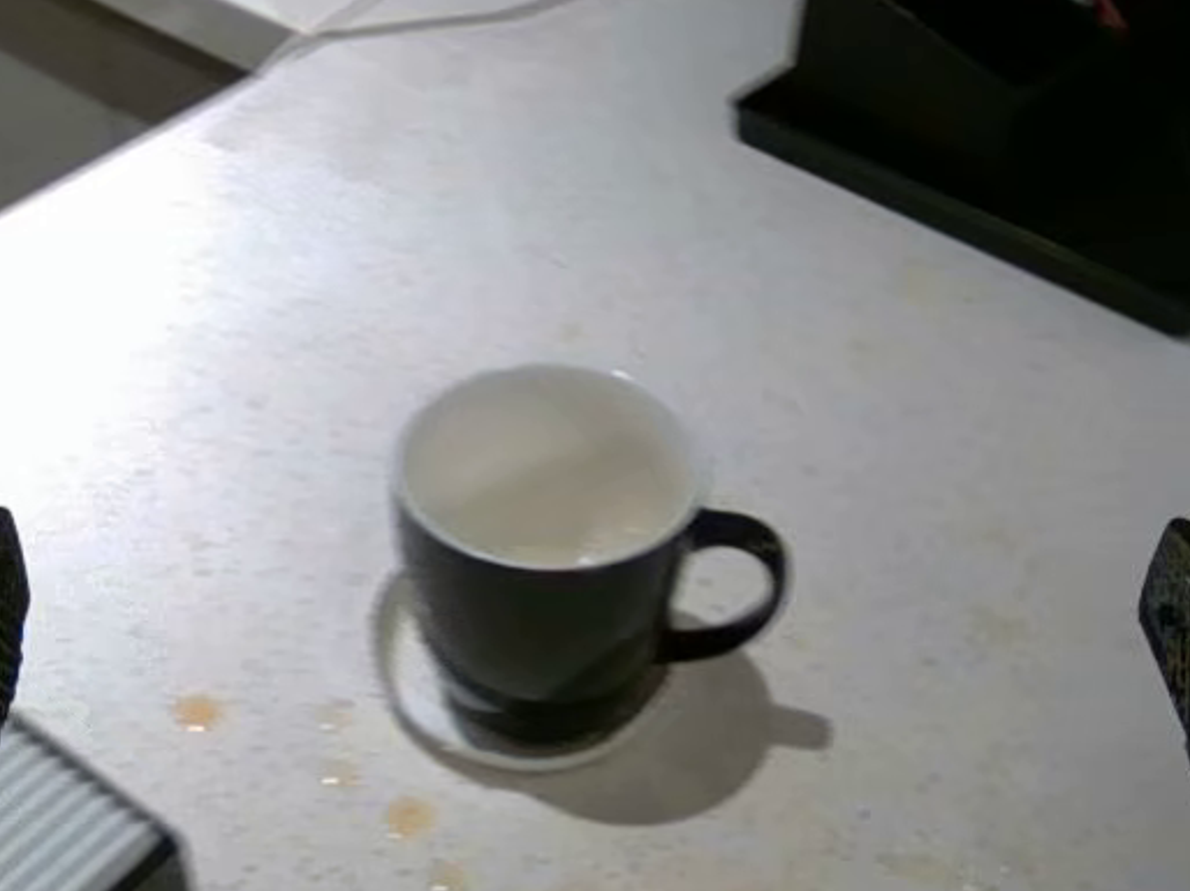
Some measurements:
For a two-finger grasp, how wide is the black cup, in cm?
9.7 cm
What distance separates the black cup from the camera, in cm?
45.2 cm
